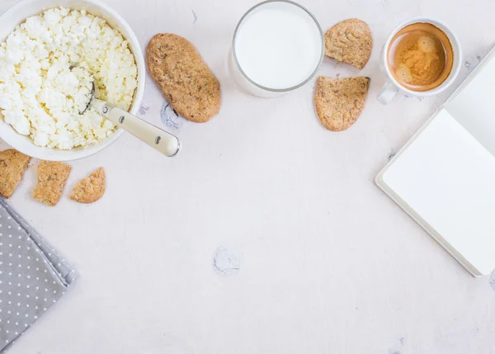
<question>What's the physical length of the round grain cookie located at <183, 77>?
[1] 3 inches
[2] 5 inches</question>
<answer>1</answer>
<question>Quick one: is the white espresso cup located at <396, 85> under 1 inch wide?
[1] No
[2] Yes</question>
<answer>1</answer>
<question>5 inches of clearance, enough for the espresso coffee?
[1] Yes
[2] No</question>
<answer>1</answer>
<question>need width of the round grain cookie located at <183, 77>
[1] 2 inches
[2] 3 inches</question>
<answer>1</answer>
